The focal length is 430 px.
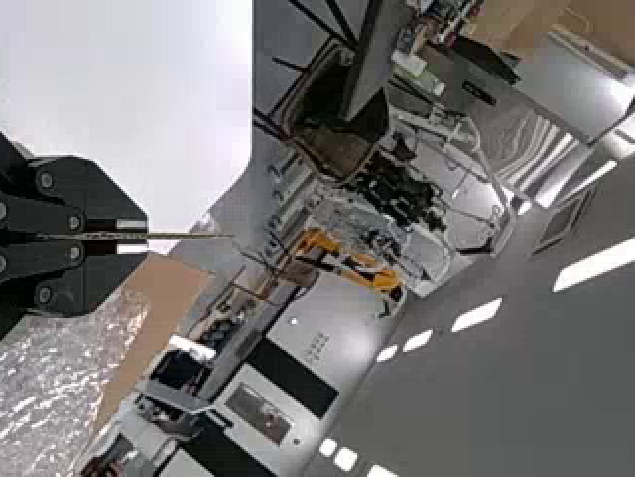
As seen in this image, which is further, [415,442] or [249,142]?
[415,442]

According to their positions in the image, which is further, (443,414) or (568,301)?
(443,414)

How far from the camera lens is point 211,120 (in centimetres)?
50.4

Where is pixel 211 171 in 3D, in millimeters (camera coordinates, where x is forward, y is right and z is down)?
(589, -146, -91)

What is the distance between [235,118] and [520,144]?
14.596ft

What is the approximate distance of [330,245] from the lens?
6734 millimetres

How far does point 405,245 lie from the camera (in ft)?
14.144

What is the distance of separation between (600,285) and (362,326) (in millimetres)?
6552

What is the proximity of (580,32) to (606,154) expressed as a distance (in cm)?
149.2

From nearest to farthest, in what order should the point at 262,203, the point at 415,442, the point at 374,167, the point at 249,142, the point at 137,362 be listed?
the point at 137,362 → the point at 249,142 → the point at 374,167 → the point at 262,203 → the point at 415,442

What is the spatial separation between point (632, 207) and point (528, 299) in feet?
4.430

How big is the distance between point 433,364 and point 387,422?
111.9 centimetres

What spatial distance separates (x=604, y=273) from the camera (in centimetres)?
352.0

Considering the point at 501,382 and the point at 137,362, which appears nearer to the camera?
the point at 137,362

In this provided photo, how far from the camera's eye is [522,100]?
4.063m

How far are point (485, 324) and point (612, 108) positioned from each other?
2727mm

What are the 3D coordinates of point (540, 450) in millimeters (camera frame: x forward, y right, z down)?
(2882, 1513, 1436)

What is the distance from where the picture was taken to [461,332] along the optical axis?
589.1 cm

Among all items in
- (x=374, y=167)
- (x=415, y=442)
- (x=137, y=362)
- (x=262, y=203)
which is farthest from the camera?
(x=415, y=442)

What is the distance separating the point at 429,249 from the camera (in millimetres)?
6473

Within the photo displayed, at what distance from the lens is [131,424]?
141.2cm

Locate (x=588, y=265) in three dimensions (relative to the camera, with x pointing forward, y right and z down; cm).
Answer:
(383.5, 244.4, 24.2)

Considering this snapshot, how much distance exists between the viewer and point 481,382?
4.413 metres
